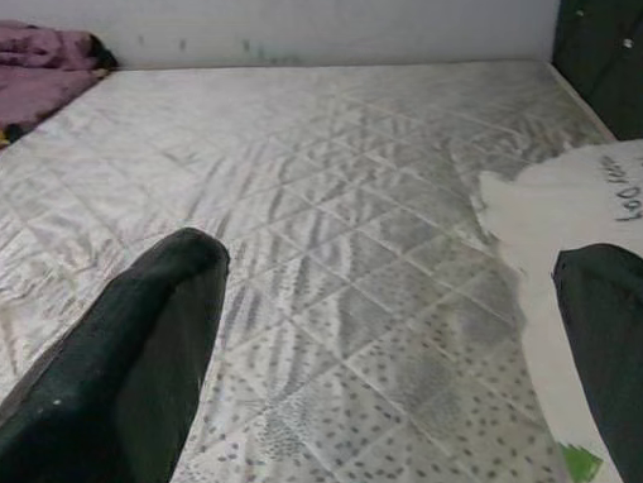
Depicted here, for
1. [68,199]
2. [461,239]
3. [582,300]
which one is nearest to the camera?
[582,300]

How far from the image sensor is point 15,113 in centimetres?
124.0

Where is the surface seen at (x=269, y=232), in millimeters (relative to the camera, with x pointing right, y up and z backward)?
(-81, 15, -811)

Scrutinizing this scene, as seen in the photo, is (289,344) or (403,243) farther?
(403,243)

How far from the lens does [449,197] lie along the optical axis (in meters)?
0.860

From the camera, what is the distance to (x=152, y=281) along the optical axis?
75 mm

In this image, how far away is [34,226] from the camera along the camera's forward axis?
0.882 metres

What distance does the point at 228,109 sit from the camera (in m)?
1.237

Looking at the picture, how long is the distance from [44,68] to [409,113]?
103.2cm

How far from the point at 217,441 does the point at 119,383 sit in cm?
50.4

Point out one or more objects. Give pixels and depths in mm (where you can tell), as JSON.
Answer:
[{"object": "blanket", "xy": [5, 73]}, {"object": "pillow", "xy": [638, 201], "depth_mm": 524}]

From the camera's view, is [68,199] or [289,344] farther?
[68,199]

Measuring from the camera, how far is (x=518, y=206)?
2.196ft

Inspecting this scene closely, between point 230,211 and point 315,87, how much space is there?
1.926 feet

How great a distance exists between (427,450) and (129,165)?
81.0cm

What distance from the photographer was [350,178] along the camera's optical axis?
0.930 metres

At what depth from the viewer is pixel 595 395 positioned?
0.088 m

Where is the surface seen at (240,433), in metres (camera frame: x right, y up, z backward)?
(-0.082, -0.195, -0.530)
